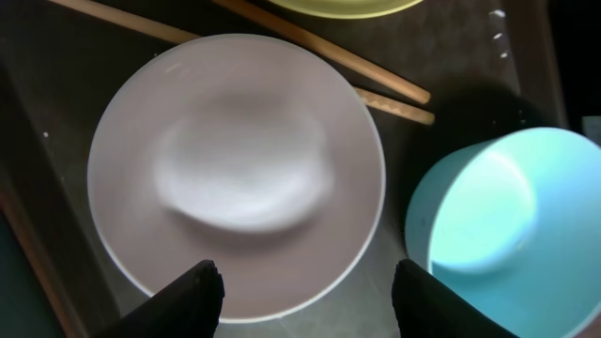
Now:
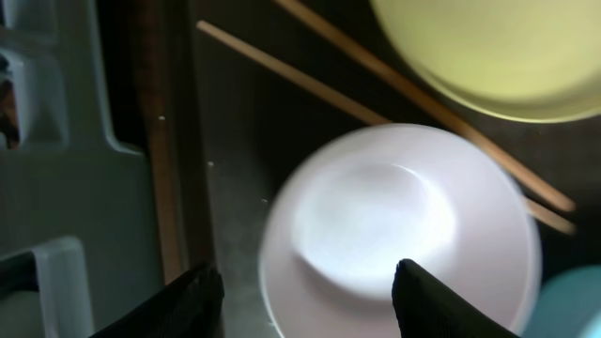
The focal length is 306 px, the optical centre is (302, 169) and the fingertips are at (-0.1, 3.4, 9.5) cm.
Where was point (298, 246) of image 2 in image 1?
[168, 199]
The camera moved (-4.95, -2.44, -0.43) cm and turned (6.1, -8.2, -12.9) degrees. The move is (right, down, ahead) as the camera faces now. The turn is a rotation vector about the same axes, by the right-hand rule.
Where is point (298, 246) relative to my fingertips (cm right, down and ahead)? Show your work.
Match in image 1: (168, 199)
Lens distortion: small
Without the rotation = (168, 199) rotated by (-6.1, 8.2, 12.9) degrees = (209, 205)
Shift in x = 209 - 298 = -89 px
Pixels from centre = 209 - 302 = -93 px
Depth = (focal length · move right - pixels from centre · move ahead) / shift = (306 · (-4.95) - (-93) · (-0.43)) / (-89) = (-1514.7 - 39.99) / (-89) = -1554.69 / (-89) = 17.5 cm
Right of the camera = (x - centre x) · depth / focal length = (298 - 302) · 17.5 / 306 = -0.2 cm
Down from the camera = (y - centre y) · depth / focal length = (246 - 169) · 17.5 / 306 = 4.4 cm
Offset = (right, down, depth) - fingertips = (-0.2, 4.4, 17.5) - (-0.1, 3.4, 9.5) = (-0.1, 1.0, 8.0) cm
If I closed now, would that point be between the fingertips? no
